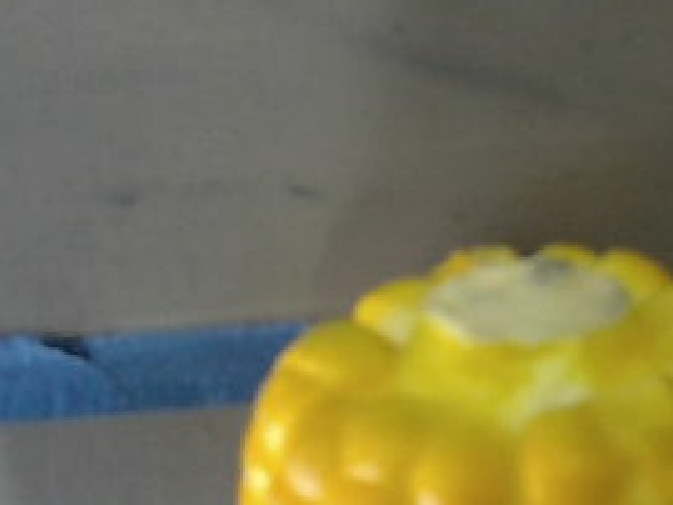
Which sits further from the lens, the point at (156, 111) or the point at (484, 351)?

The point at (156, 111).

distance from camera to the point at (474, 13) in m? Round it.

Approx. 0.12 m.

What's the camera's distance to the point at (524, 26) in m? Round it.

Approx. 0.12 m.

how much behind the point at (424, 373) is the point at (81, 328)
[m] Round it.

Approx. 0.03 m.

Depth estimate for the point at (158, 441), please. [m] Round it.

Approx. 0.14 m.

